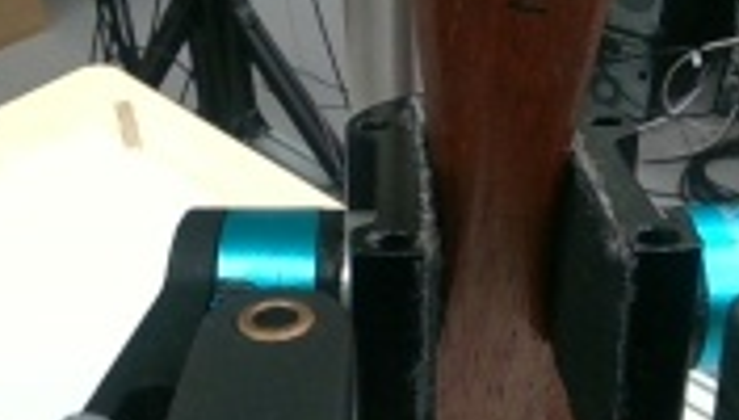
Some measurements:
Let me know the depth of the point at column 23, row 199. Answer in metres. Maybe 0.598 m.
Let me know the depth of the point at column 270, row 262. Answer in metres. Maybe 0.086 m.
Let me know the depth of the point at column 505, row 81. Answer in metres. Maybe 0.079 m.
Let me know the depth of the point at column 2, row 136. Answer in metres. Maybe 0.663 m.
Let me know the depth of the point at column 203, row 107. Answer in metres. Maybe 1.602 m.
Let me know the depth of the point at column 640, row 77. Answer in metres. Maybe 1.671 m.
